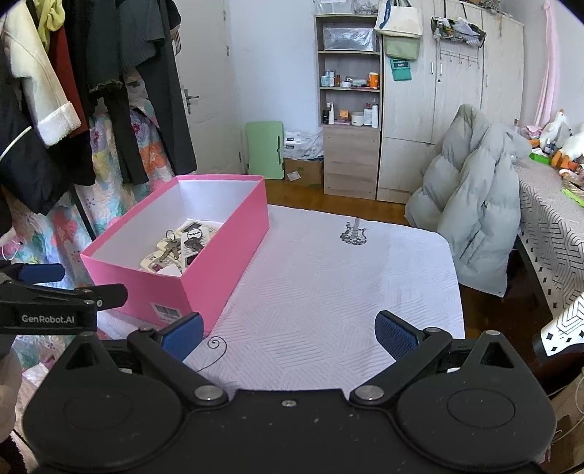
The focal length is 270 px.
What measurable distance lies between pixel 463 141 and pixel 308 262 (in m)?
0.82

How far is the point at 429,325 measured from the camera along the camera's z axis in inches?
13.03

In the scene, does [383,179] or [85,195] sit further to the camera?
[383,179]

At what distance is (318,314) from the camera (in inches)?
14.31

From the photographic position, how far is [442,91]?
145.8 cm

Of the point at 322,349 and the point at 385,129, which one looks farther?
the point at 385,129

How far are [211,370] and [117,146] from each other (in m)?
1.06

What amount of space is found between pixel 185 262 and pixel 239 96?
7.945 ft

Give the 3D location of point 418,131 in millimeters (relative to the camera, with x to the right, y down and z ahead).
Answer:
(959, -913, 1709)

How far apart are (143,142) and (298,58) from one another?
1620 millimetres

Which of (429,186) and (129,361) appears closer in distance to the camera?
(129,361)

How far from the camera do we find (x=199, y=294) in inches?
12.15

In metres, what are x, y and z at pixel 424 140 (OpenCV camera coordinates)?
(1.015, -0.859, 1.729)

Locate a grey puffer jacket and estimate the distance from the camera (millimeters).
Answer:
[475,204], 711 millimeters

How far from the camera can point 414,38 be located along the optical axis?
48.34 inches

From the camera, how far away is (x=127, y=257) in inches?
16.46

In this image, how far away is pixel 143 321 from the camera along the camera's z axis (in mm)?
354

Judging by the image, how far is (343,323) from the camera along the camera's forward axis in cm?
34.8
